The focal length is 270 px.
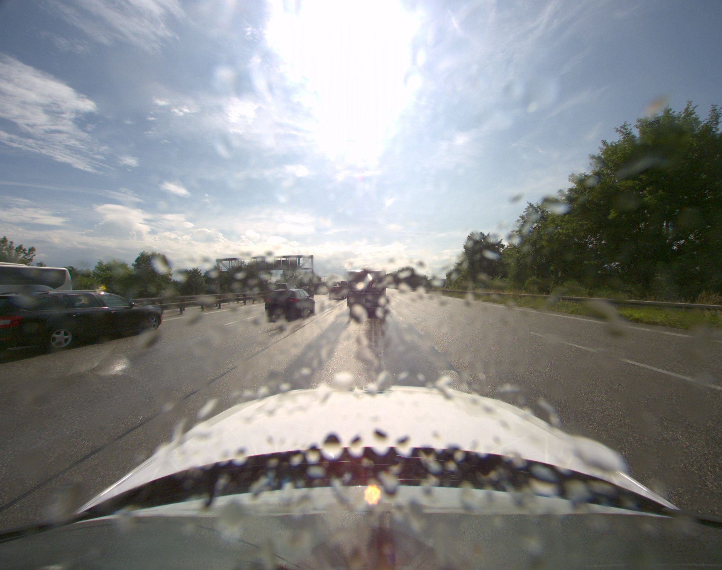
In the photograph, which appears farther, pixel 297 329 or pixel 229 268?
pixel 229 268

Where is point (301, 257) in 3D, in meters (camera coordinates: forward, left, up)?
(57.03, 13.56, 5.36)

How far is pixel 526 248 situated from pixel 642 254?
12515 millimetres

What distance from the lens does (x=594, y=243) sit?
67.8 ft

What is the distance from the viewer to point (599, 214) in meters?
15.5

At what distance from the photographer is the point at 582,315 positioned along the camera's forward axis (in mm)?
12670

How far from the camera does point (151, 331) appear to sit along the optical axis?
31.1 ft

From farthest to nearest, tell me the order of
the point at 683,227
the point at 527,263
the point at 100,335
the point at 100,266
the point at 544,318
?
the point at 100,266 > the point at 527,263 > the point at 683,227 > the point at 544,318 > the point at 100,335

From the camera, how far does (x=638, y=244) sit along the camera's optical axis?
15.0m

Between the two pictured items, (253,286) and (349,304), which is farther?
(253,286)

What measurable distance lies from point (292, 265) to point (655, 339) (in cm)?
5563

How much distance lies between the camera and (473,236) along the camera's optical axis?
125 feet

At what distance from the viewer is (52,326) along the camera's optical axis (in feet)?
21.6

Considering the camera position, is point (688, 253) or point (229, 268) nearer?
point (688, 253)

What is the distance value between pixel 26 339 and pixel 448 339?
9.90 metres

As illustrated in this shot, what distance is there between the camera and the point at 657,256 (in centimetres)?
1363

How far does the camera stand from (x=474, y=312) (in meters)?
14.3

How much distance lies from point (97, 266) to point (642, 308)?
7162 cm

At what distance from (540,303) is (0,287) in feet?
107

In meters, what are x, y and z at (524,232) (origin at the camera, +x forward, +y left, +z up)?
(25.11, -14.68, 4.63)

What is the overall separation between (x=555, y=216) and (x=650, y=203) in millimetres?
8383

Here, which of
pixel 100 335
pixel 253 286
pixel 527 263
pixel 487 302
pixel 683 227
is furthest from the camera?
pixel 253 286

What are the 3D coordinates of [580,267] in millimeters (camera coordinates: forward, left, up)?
(21549, -17148, 1281)
